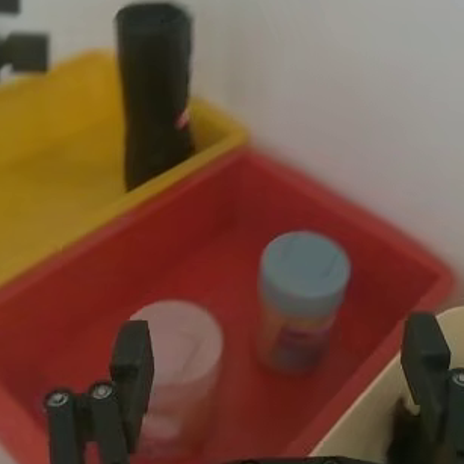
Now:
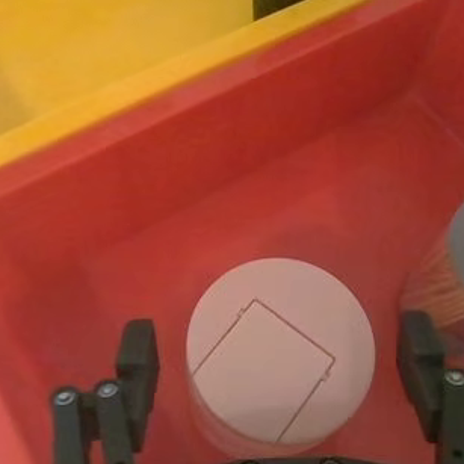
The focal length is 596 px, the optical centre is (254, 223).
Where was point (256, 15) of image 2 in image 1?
[129, 189]
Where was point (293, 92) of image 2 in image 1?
[160, 230]
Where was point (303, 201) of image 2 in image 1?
[180, 299]
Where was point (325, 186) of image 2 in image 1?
[193, 288]
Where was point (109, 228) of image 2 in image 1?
[56, 333]
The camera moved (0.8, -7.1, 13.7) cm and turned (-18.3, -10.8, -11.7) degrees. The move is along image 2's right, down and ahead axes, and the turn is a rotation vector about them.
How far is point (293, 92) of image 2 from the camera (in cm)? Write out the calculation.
Same point in image 1: (160, 230)
Lens distortion: small
Without the rotation = (160, 230) rotated by (18.3, 10.8, 11.7) degrees = (292, 27)
Disparity in y = 27 − 92 = -65 px
Pixels from centre = 27 − 223 = -196 px
Depth = (focal length × move down − pixels from centre × move ahead) ÷ disparity = (596 × (-7.1) − (-196) × 13.7) ÷ (-65) = (-4231.6 − (-2685.2)) ÷ (-65) = -1546.4 ÷ (-65) = 23.8 cm
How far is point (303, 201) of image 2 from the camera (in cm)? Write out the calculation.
Same point in image 1: (180, 299)
Lens distortion: small
Without the rotation = (180, 299) rotated by (18.3, 10.8, 11.7) degrees = (298, 102)
Disparity in y = 102 − 201 = -99 px
Pixels from centre = 102 − 223 = -121 px
Depth = (focal length × move down − pixels from centre × move ahead) ÷ disparity = (596 × (-7.1) − (-121) × 13.7) ÷ (-99) = (-4231.6 − (-1657.7)) ÷ (-99) = -2573.9 ÷ (-99) = 26.0 cm
